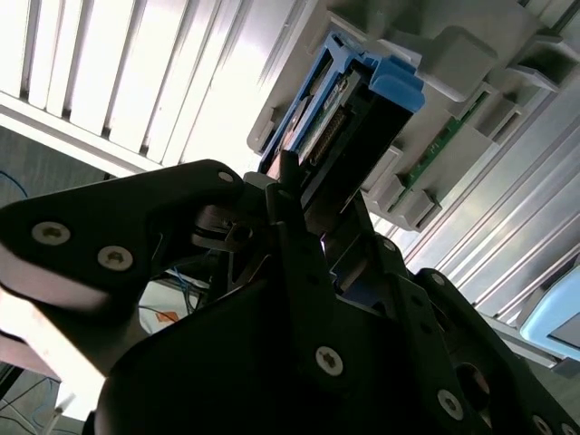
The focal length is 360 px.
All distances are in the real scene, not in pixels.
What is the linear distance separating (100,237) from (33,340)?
0.024 m

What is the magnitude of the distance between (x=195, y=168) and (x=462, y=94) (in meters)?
0.151

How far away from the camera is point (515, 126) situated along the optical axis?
309 millimetres

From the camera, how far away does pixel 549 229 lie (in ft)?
1.296

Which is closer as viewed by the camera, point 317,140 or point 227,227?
point 227,227

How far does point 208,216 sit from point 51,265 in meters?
0.047

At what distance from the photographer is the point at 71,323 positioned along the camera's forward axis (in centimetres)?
6.8

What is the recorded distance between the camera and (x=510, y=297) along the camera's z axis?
0.447 m

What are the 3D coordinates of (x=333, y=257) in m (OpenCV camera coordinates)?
(0.017, 0.016, 0.136)

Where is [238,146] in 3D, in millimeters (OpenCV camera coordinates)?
(-51, -69, 360)

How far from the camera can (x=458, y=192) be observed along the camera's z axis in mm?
376

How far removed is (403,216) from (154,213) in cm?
32.9

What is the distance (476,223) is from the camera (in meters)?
0.394

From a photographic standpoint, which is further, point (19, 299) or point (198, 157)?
point (198, 157)

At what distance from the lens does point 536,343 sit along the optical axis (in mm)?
431

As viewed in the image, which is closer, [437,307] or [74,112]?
[437,307]

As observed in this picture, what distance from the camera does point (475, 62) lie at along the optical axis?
0.587 ft

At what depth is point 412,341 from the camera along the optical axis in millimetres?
81

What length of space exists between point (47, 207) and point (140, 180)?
24mm

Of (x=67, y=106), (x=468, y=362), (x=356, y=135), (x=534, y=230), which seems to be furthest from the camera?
(x=534, y=230)

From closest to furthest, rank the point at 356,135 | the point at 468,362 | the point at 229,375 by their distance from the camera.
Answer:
the point at 229,375
the point at 468,362
the point at 356,135

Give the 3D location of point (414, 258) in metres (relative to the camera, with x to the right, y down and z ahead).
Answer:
(0.148, 0.051, 0.422)

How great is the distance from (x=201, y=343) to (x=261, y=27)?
301 millimetres
